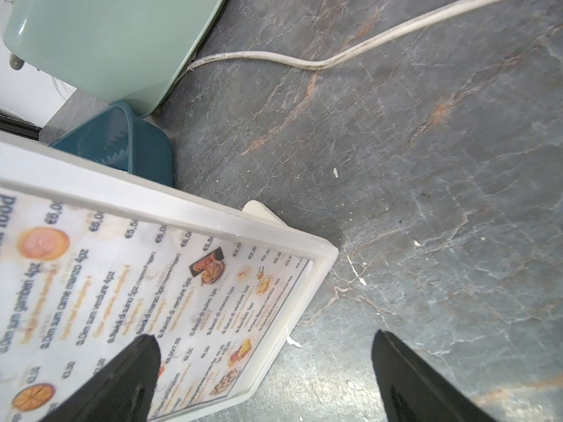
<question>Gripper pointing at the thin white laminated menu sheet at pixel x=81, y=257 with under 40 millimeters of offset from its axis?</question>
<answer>no</answer>
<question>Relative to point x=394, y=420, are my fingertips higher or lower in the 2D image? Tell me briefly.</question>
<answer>In the 2D image, the fingertips appear higher than point x=394, y=420.</answer>
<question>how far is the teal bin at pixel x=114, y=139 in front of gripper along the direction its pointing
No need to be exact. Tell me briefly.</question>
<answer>The axial distance from the jaws to the teal bin at pixel x=114, y=139 is 31 centimeters.</answer>
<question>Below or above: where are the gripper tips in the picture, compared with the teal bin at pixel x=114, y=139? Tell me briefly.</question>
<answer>The gripper tips appear below the teal bin at pixel x=114, y=139 in the picture.</answer>
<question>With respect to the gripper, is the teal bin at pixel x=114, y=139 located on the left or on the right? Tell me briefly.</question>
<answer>Horizontally, the teal bin at pixel x=114, y=139 is offset from the gripper to the left.</answer>
